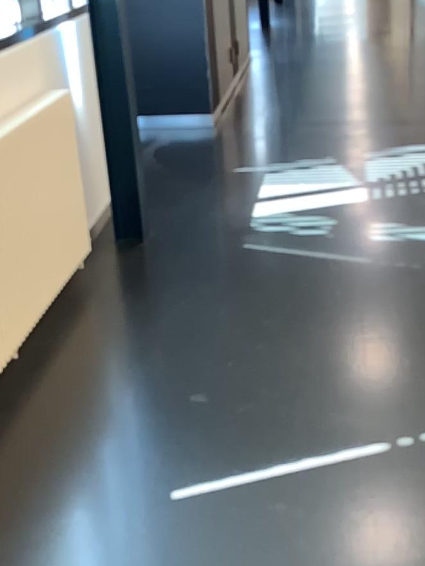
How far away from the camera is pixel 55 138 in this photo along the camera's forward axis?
14.4 feet

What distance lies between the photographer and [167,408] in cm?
344

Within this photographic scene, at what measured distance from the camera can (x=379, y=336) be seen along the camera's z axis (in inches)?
153

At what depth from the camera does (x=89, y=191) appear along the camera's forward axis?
4.92 metres

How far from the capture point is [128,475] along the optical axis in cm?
305

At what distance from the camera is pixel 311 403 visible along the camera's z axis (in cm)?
341

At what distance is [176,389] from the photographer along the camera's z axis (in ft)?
11.7

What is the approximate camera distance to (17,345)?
388cm
